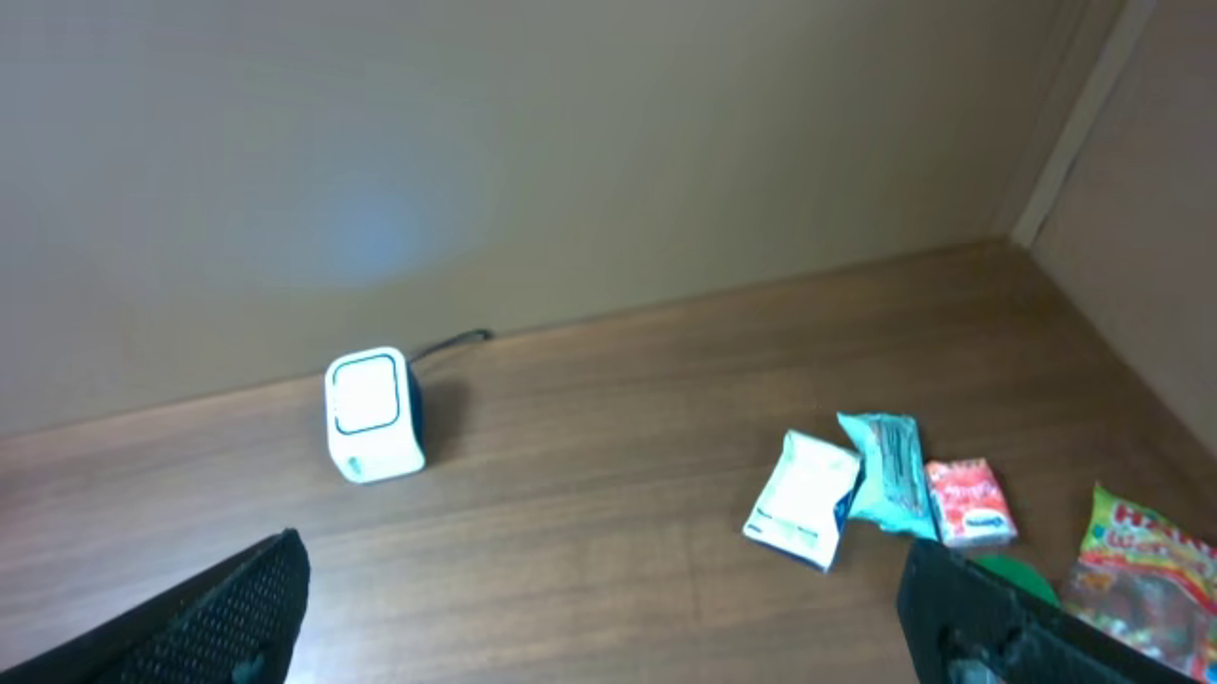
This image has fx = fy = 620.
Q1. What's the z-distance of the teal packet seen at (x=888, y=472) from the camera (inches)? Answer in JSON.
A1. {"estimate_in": 21.9}

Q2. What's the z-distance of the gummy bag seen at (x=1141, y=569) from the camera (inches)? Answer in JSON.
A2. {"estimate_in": 19.3}

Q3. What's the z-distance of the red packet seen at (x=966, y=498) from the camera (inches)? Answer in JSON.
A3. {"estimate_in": 21.2}

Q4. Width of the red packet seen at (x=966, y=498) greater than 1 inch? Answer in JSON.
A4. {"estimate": true}

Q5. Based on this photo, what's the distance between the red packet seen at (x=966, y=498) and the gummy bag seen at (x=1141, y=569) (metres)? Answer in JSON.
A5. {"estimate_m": 0.130}

